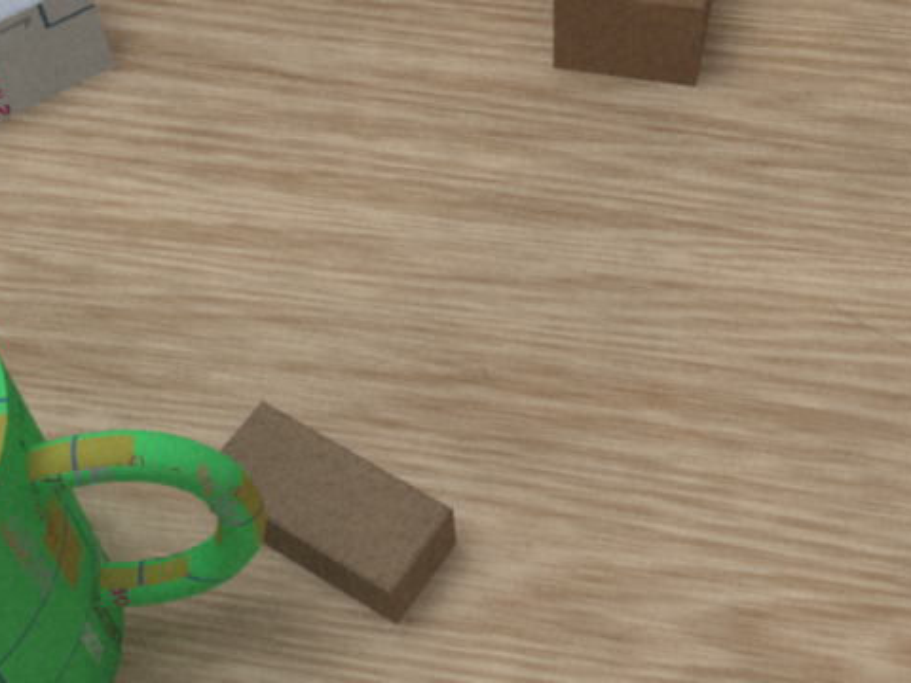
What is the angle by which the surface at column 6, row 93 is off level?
90 deg

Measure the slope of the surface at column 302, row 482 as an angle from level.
0 deg

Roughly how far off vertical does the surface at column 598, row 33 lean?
0 deg

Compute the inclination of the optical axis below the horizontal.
55 deg

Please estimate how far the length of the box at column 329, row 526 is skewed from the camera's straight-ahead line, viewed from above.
52 deg

